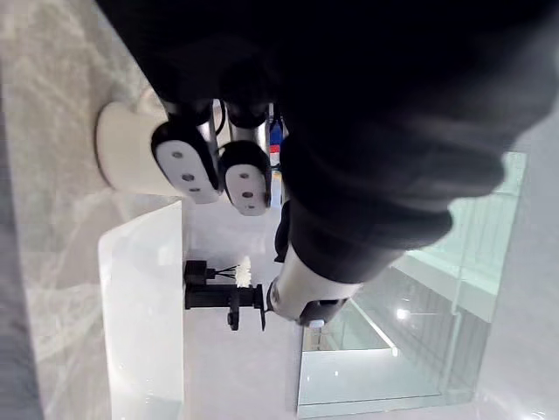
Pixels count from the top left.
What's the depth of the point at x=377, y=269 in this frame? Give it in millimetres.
77
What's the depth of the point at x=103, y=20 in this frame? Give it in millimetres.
175
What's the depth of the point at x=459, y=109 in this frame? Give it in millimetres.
47
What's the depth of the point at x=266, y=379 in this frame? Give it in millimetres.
732
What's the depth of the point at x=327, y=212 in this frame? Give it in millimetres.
64
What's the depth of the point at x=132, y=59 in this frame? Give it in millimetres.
224
